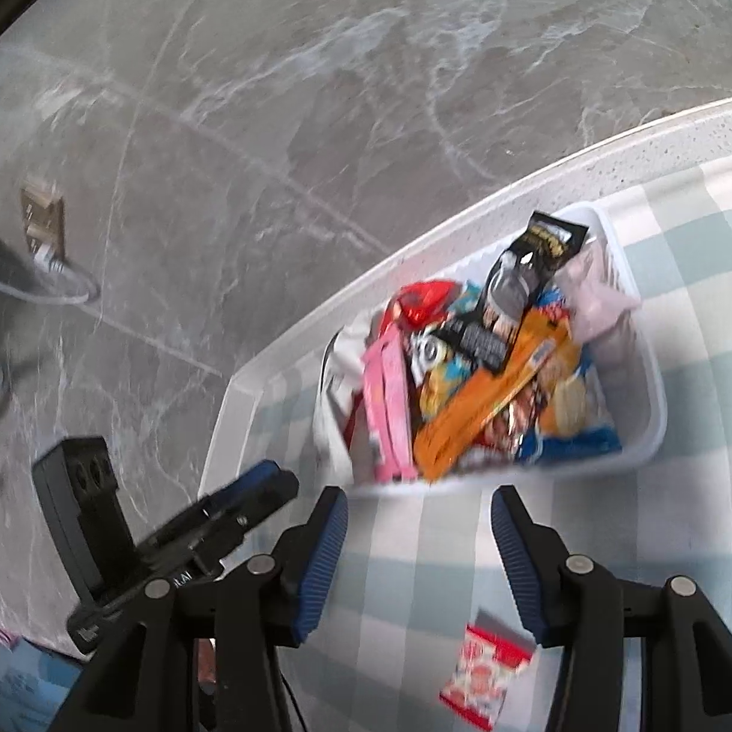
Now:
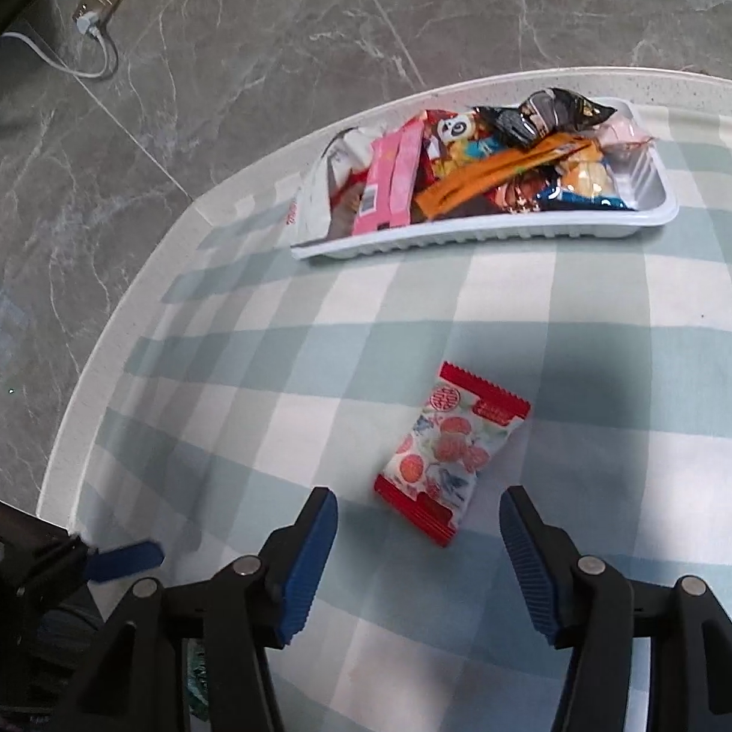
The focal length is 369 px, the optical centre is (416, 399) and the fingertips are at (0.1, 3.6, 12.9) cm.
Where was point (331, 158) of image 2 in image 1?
[329, 388]
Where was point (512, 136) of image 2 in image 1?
[482, 361]
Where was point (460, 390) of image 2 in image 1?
[482, 644]
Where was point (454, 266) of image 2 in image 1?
[467, 505]
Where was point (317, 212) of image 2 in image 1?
[337, 453]
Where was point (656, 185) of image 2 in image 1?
[643, 387]
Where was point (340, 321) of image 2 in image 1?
[390, 556]
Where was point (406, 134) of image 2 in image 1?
[386, 353]
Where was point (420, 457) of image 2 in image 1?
[461, 691]
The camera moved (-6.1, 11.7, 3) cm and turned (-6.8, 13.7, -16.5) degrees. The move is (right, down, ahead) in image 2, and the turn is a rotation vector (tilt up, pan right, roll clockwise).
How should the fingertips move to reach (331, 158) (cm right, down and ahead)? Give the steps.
Match in image 1: (329, 388)
Lens distortion: too large to triangulate
Estimated depth ≈ 23.7 cm
Right of the camera ≈ -6.6 cm
Down from the camera ≈ -18.7 cm
From the fingertips = (right, down, depth) - fingertips = (-6.6, -18.7, 23.7) - (0.1, 3.6, 12.9) = (-6.7, -22.3, 10.8) cm
Between the fingers? no
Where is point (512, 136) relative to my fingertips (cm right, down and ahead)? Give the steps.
Match in image 1: (482, 361)
Lens distortion: too large to triangulate
Estimated depth ≈ 17.7 cm
Right of the camera ≈ 5.9 cm
Down from the camera ≈ -16.0 cm
From the fingertips = (right, down, depth) - fingertips = (5.9, -16.0, 17.7) - (0.1, 3.6, 12.9) = (5.8, -19.6, 4.8) cm
Between the fingers? no
